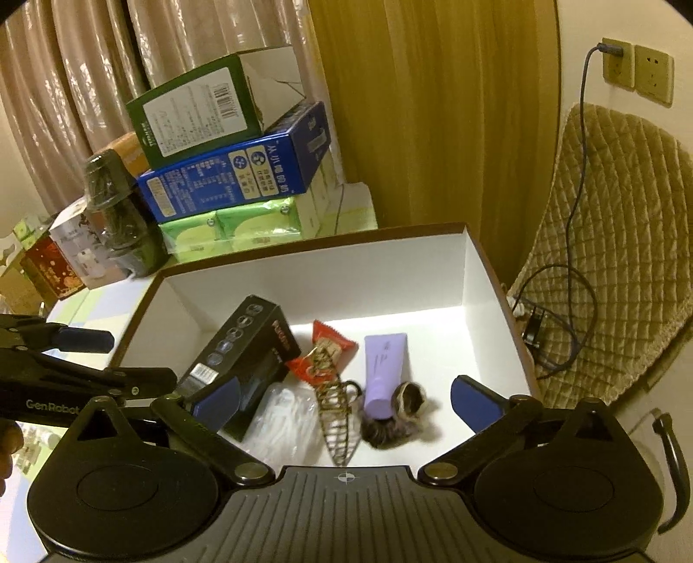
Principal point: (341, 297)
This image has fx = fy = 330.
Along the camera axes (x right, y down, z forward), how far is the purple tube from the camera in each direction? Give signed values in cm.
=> (3.9, 4.9, 32.3)
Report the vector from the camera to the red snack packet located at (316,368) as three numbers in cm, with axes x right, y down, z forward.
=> (-2.8, 6.8, 32.0)
